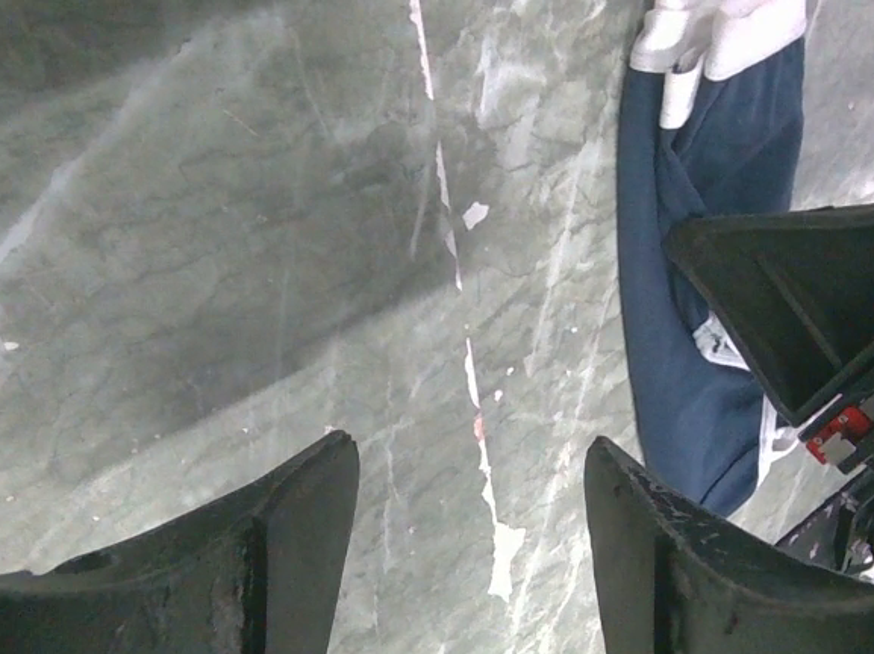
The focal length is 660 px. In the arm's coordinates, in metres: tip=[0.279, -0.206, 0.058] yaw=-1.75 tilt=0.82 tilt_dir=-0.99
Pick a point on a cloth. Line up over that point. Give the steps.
Cloth: at (703, 170)
Where the gripper would land: (370, 381)
Offset right in the picture ≈ 0.125 m
Offset up in the picture ≈ 0.054 m
Picture right, in the arm's axes = (cos(yaw), sin(yaw)) = (cos(-1.75), sin(-1.75)) = (-0.178, -0.984)
Picture up, in the arm's axes = (-sin(yaw), cos(yaw)) = (0.984, -0.178)
Move = offset right · picture right + offset up · picture up = 0.125 · (-0.178, -0.984) + 0.054 · (0.984, -0.178) = (0.031, -0.133) m
Target = tip + move = (0.279, -0.206) + (0.031, -0.133) = (0.310, -0.339) m
Length of the move = √(0.031² + (-0.133)²) = 0.137 m
Lined up already (within 0.02 m)? 0.137 ≥ 0.02, so no
